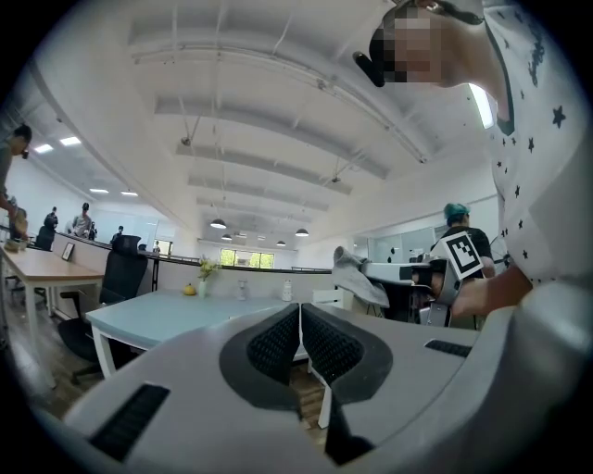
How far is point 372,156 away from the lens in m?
2.903

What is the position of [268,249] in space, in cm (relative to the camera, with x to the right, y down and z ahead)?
(-132.6, 63.4, 630.3)

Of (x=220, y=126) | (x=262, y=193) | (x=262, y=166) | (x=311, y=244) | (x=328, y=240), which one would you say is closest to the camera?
(x=220, y=126)

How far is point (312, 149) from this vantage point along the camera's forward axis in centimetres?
285.7

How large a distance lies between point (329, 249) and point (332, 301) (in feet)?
14.071

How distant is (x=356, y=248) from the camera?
5.176 m

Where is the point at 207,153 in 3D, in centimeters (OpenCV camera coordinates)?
(-237.2, -218.0, 299.7)

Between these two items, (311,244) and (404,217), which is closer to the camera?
(404,217)

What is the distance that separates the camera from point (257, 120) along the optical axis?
213.0cm

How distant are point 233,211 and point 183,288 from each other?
220.83 inches

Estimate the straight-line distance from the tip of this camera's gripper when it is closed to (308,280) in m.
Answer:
1.361

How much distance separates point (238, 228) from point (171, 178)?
3.707 m

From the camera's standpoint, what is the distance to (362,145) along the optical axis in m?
2.675

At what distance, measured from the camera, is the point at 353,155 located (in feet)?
9.769

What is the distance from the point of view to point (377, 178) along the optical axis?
3.424m

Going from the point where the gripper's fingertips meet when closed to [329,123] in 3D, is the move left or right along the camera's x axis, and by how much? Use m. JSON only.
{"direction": "right", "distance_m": 0.616}

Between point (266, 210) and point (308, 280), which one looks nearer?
point (308, 280)

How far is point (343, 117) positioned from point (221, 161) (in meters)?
3.083

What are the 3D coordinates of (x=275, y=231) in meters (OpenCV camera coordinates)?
(-1.043, -0.184, 6.704)

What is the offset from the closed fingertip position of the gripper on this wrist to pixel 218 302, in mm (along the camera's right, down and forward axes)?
(-572, 424, 758)

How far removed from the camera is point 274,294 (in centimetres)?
123.8

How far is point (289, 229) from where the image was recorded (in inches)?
267.17

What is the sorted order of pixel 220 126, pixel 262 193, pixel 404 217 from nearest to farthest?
pixel 220 126, pixel 404 217, pixel 262 193

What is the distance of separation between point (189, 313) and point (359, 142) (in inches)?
147.50

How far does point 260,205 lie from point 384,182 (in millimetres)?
4645

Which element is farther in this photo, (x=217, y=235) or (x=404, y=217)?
(x=217, y=235)

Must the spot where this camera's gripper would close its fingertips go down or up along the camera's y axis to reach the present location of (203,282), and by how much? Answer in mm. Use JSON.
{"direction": "down", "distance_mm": 305}
